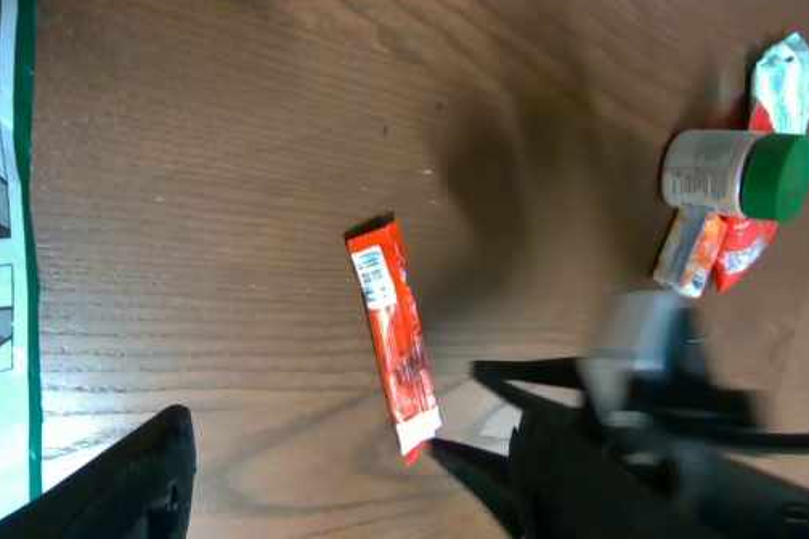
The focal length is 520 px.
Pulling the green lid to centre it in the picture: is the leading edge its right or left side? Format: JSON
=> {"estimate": "left"}
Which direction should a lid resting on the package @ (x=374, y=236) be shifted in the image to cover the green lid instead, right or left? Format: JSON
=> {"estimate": "right"}
